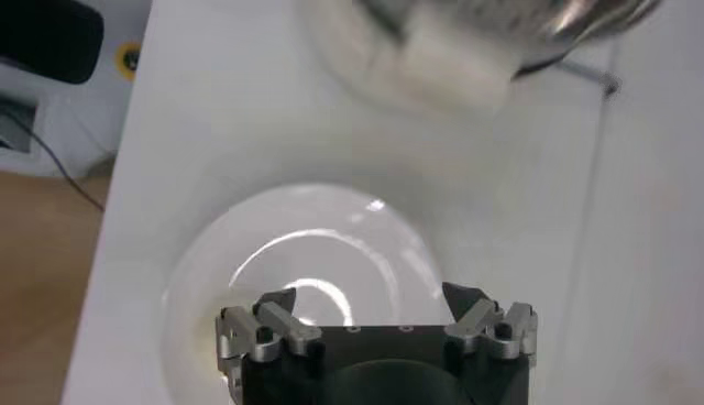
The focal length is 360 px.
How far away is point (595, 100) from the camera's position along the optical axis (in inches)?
20.01

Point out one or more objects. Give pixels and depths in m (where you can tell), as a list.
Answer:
- white plate (209,286): 0.373 m
- steamer (484,28)

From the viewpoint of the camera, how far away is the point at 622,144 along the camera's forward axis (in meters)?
0.521

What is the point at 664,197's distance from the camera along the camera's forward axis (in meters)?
0.548

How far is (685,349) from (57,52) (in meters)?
1.279

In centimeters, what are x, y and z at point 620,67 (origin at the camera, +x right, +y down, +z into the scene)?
(38.5, -20.5, 51.9)

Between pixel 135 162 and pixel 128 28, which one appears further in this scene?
pixel 128 28

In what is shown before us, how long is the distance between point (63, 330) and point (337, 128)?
3.537 ft

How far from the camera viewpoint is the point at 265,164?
15.49 inches

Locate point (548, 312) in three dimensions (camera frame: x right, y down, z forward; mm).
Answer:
(267, 141, 496)

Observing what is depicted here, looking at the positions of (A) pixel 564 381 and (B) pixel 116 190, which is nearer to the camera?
(B) pixel 116 190

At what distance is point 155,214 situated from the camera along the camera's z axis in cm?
36.6

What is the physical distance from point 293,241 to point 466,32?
263 millimetres

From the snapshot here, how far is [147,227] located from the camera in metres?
0.364

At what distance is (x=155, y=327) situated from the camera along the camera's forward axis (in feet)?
1.209

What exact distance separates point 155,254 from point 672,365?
2.473ft

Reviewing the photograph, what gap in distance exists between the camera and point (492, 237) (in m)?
0.469

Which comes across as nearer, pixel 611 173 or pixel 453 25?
pixel 453 25
